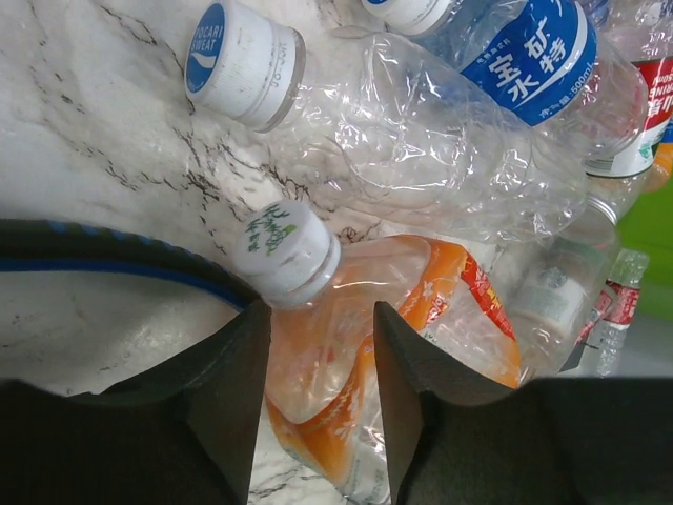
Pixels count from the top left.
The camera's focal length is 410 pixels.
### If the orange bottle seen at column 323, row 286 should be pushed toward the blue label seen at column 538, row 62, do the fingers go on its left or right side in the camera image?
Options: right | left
left

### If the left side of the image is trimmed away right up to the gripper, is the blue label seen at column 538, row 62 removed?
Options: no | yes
no

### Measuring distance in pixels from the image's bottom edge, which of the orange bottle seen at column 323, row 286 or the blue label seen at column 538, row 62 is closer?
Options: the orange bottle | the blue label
the orange bottle

